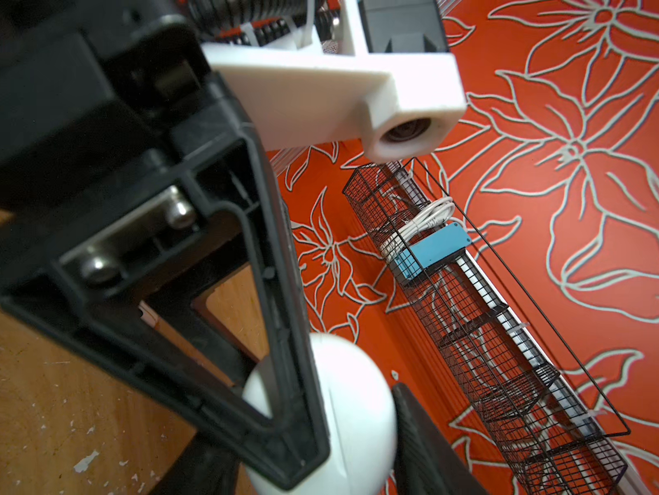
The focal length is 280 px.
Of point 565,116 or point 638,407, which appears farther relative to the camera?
point 565,116

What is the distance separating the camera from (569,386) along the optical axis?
18.92 inches

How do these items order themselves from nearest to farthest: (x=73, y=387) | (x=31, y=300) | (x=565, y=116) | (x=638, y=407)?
(x=31, y=300) < (x=73, y=387) < (x=638, y=407) < (x=565, y=116)

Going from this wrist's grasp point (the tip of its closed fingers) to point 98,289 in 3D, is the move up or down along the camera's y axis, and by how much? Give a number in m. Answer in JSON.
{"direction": "up", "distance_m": 0.038}

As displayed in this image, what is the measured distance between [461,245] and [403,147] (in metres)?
0.48

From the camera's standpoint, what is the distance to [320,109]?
9.9 cm

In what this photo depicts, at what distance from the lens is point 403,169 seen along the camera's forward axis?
2.158 feet

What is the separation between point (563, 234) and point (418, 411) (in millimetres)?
610

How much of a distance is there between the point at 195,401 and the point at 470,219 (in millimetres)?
635

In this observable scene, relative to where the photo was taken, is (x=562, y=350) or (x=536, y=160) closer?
(x=562, y=350)

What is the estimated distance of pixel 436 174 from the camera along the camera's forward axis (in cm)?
64.7

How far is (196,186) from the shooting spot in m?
0.07

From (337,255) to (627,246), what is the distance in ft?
1.78

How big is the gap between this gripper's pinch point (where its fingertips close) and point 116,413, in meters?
0.32

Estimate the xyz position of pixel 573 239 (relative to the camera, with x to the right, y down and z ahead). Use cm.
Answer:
(44.2, -1.4, 52.5)

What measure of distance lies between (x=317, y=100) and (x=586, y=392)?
2.136ft

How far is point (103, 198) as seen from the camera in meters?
0.06

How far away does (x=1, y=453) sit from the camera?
215 mm

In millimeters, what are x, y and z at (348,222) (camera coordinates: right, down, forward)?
(49, -62, 739)

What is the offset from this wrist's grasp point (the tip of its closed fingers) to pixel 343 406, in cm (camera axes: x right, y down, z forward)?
(0.9, -0.6, -1.5)

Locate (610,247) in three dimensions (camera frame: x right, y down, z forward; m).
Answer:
(0.484, 0.000, 0.501)

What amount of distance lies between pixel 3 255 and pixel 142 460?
0.33m

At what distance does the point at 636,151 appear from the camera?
1.646 ft

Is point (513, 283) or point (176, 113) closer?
point (176, 113)

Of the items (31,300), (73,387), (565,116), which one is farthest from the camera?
(565,116)

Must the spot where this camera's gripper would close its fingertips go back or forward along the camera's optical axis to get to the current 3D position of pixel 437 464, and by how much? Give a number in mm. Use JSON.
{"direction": "back", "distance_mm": 31}

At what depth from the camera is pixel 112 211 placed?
63mm
